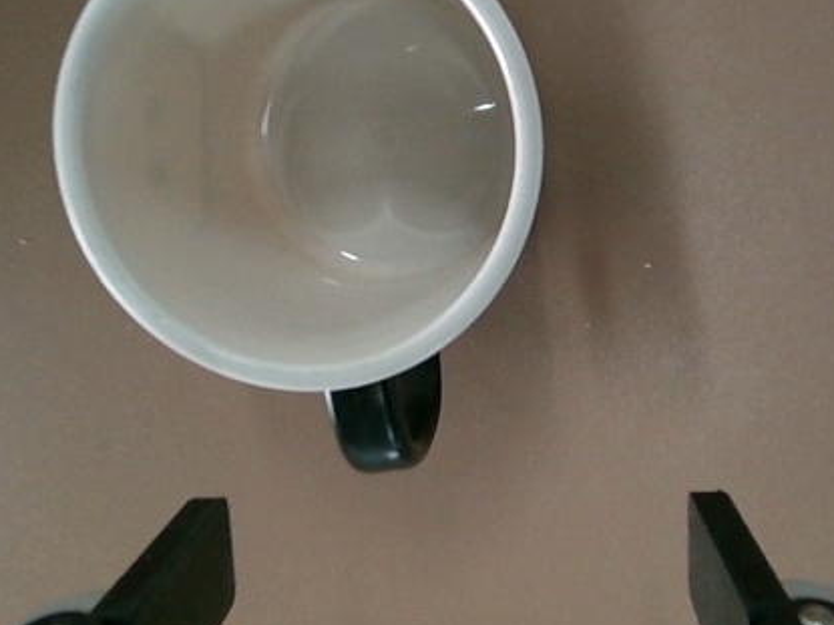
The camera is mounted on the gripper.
wrist view, how much up or down to line the jaws with the cup?
7.6 centimeters up
Which way is the cup from the gripper, left or right?
Left
How far does the hand have to reach forward to get level with the cup?
8.0 centimeters
